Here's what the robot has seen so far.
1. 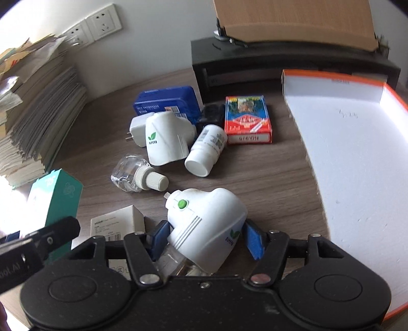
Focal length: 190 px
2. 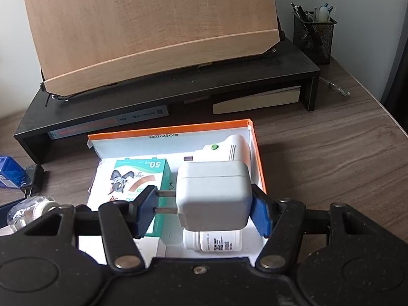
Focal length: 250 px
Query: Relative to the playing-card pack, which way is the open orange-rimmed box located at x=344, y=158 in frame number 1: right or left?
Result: right
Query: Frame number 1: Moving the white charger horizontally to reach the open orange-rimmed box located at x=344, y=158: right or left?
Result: right
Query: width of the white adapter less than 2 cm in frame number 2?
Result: no
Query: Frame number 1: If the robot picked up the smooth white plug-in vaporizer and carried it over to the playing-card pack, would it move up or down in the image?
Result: up
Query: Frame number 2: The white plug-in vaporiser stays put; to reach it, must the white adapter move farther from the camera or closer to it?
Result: farther
